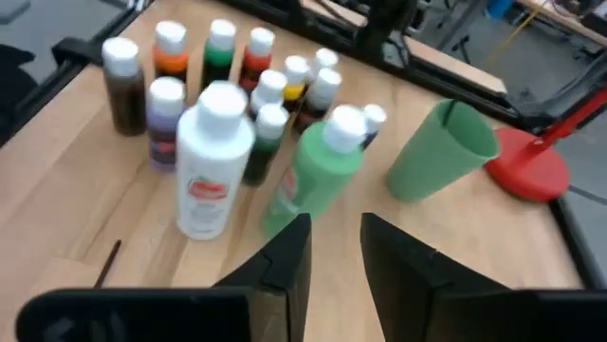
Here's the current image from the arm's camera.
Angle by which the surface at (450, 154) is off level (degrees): 80 deg
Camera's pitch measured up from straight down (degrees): 40 deg
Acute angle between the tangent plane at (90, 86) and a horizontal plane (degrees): 0 deg
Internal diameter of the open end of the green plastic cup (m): 0.074m
